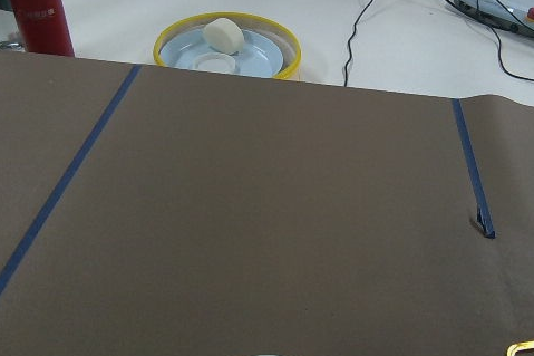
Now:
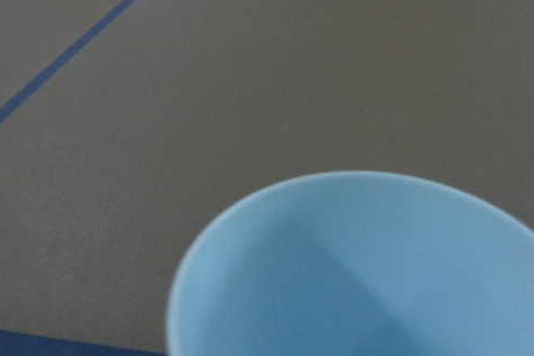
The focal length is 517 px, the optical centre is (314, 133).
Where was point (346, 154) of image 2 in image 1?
[267, 269]
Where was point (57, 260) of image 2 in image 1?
[99, 348]
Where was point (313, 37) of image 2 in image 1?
[247, 164]
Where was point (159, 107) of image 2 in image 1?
[145, 227]
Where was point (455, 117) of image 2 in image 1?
[334, 241]
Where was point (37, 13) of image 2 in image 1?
[34, 125]
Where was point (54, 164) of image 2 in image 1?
[81, 276]
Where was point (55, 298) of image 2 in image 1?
out of view
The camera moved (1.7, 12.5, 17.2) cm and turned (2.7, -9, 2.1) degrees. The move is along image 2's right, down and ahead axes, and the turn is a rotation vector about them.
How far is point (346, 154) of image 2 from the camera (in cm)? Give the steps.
Same point in image 1: (267, 269)
Lens distortion: small
With the camera's turn undone = (267, 269) rotated by (-2.7, 9, -2.1) degrees = (354, 295)
Disparity in y = 295 - 154 = 141 px
Pixels from centre = 295 - 133 = 162 px
Depth = (focal length × move down - pixels from centre × move ahead) / disparity = (517 × 12.5 - 162 × 17.2) / 141 = (6462.5 - 2786.4) / 141 = 3676.1 / 141 = 26.1 cm
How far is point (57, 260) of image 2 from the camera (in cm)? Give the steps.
Same point in image 1: (99, 348)
Lens distortion: small
With the camera's turn undone = (99, 348) rotated by (-2.7, 9, -2.1) degrees = (194, 372)
Disparity in x = 194 - 57 = 137 px
Pixels from centre = 194 - 314 = -120 px
Depth = (focal length × move right - pixels from centre × move ahead) / disparity = (517 × 1.7 - (-120) × 17.2) / 137 = (878.9 - (-2064)) / 137 = 2942.9 / 137 = 21.5 cm
